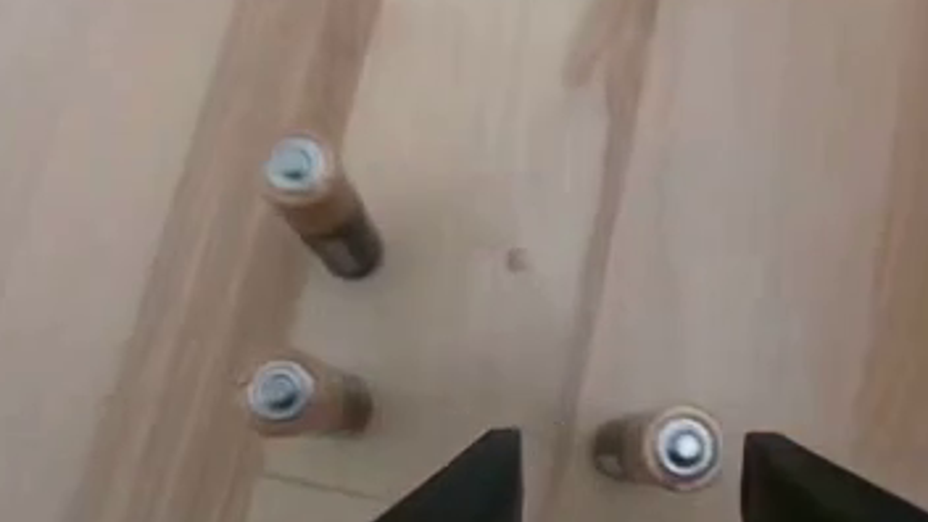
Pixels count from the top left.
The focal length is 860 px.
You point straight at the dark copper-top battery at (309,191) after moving 0.039 m to the left and 0.035 m up.
